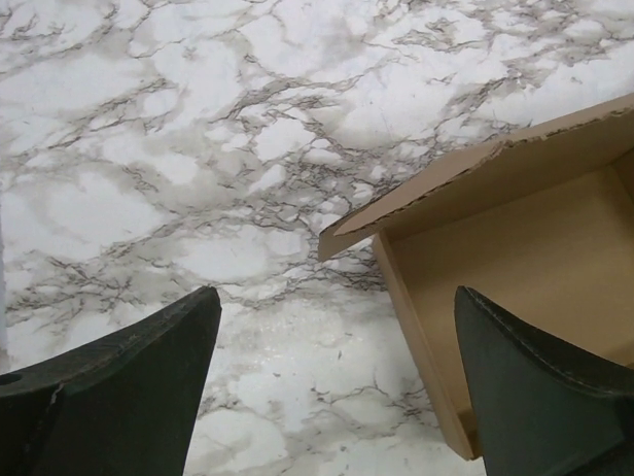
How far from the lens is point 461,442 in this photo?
0.316 meters

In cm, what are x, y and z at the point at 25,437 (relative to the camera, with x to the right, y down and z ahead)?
(-4.0, 2.7, 6.5)

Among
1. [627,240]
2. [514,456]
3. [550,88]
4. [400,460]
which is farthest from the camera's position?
[550,88]

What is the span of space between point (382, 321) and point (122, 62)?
0.361 metres

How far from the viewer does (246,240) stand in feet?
1.352

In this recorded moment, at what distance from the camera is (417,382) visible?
37.5 cm

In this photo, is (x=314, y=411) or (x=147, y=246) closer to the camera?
(x=314, y=411)

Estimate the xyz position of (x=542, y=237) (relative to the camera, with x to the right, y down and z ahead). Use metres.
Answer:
(0.211, 0.000, 0.398)

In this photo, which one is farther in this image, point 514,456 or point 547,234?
point 547,234

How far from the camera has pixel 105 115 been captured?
1.472 feet

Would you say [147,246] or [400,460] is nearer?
[400,460]

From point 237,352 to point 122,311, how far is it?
106mm

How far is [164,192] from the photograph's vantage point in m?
0.427

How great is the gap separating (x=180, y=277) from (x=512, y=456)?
1.160 ft

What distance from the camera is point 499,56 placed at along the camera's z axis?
17.65 inches

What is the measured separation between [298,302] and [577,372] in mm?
330

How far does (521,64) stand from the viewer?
445 mm

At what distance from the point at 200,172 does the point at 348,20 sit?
22.2cm

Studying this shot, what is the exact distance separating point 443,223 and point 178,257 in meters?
0.239

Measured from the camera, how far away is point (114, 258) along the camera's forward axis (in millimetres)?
414

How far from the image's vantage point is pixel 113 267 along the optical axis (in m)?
0.412

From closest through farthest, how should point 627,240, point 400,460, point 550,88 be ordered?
point 400,460 → point 627,240 → point 550,88

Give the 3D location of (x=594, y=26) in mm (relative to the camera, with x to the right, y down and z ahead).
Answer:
(299, -229, 453)
